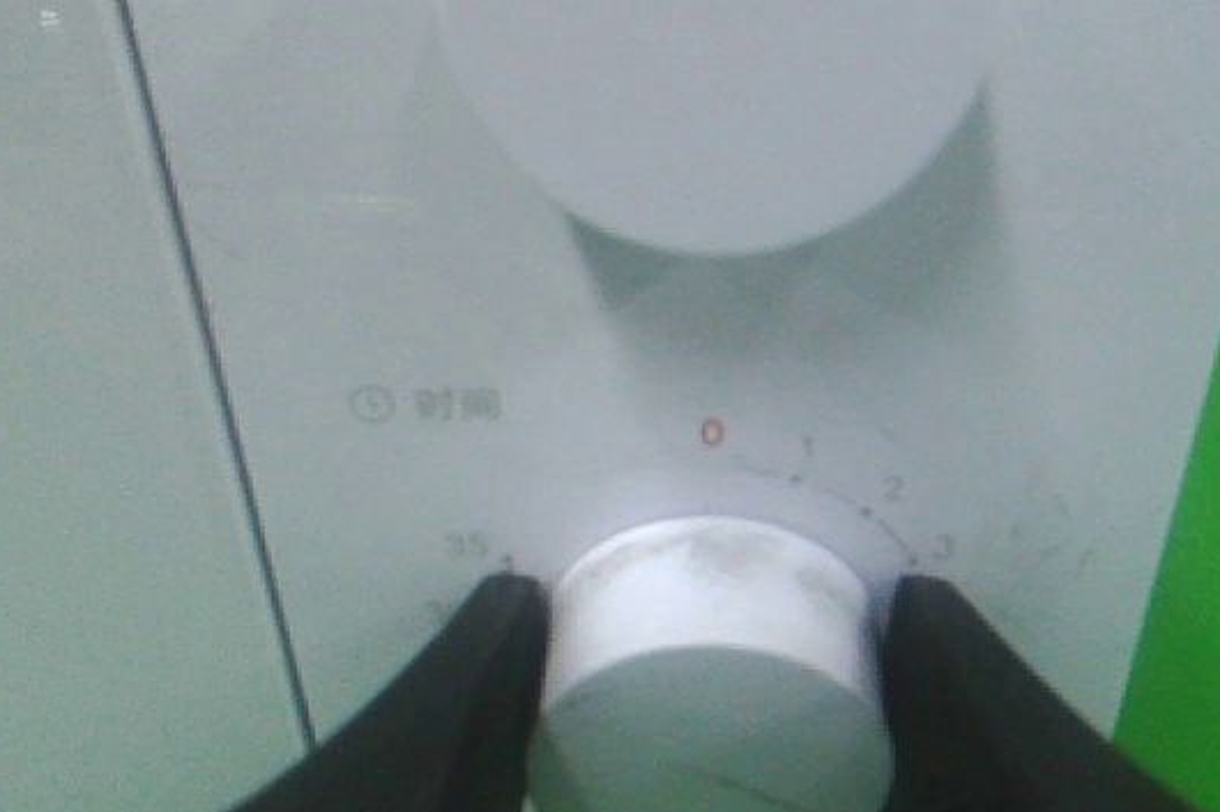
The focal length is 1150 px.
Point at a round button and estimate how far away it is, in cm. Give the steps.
Position in the image: (721, 49)
Opposite edges: (447, 52), (988, 52)
Apparent span = 988 - 447 = 541 px
Real span ≈ 3.6 cm
Distance = focal length · real span / apparent span = 1150 · 3.6 / 541 = 7.7 cm
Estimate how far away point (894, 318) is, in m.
0.106
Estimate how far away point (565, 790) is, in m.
0.113
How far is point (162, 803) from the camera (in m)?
0.140
